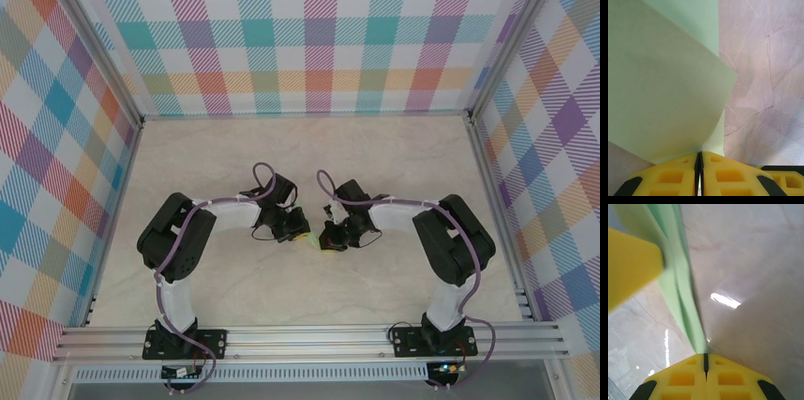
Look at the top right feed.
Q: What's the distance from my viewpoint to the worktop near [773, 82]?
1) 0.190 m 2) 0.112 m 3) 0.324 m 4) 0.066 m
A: 2
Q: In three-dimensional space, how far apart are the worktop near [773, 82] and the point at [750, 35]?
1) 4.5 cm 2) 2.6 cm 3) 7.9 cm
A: 1
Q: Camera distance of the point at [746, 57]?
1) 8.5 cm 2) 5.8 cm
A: 1
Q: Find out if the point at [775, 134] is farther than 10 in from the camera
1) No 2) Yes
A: 1
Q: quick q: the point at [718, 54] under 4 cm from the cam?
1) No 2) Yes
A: 1
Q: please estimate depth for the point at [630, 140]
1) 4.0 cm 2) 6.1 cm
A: 2
